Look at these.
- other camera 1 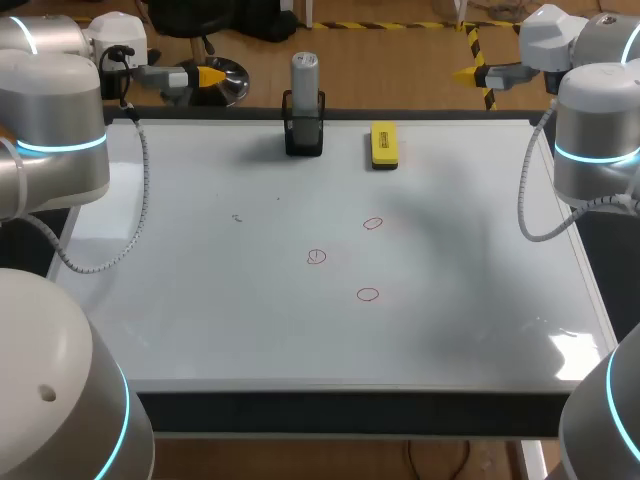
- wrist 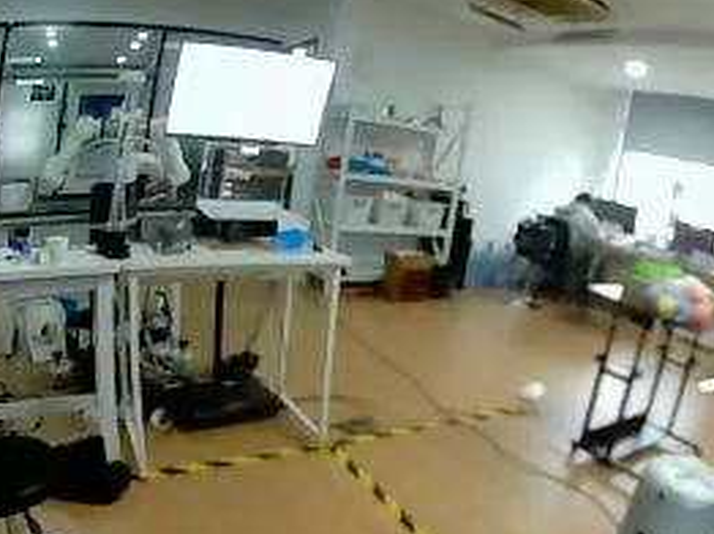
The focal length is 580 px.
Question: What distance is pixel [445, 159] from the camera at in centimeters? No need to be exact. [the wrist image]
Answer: 520 cm

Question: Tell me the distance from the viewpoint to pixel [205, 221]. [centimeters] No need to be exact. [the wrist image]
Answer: 220 cm

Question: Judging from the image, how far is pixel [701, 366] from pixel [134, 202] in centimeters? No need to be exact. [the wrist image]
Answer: 404 cm

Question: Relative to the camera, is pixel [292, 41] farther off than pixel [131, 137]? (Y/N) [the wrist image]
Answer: Y

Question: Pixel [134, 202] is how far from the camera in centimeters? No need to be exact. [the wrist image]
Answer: 279 cm

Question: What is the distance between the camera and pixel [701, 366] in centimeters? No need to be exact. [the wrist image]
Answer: 382 cm

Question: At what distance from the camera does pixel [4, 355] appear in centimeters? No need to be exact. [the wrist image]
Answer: 277 cm

